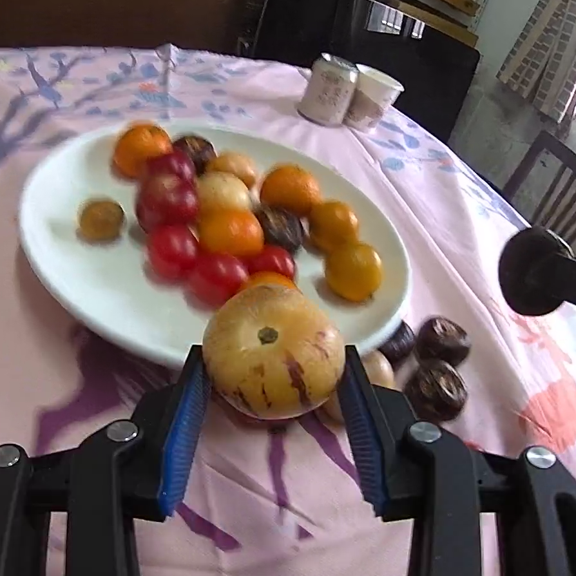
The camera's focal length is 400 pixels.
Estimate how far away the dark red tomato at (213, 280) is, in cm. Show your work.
Physical size ≈ 2.9 cm
Opposite edges: (200, 301), (231, 255)
Size in the image = √((231 − 200)² + (301 − 255)²) = 55 px
Depth = focal length × physical size ÷ size in the image = 400 × 2.9 ÷ 55 = 21.1 cm
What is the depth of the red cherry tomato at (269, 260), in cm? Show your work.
Physical size ≈ 2.6 cm
Opposite edges: (249, 257), (295, 264)
Size in the image = √((295 − 249)² + (264 − 257)²) = 47 px
Depth = focal length × physical size ÷ size in the image = 400 × 2.6 ÷ 47 = 22.1 cm
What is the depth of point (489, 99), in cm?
143.0
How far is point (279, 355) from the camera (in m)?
0.10
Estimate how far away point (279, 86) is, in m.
0.59
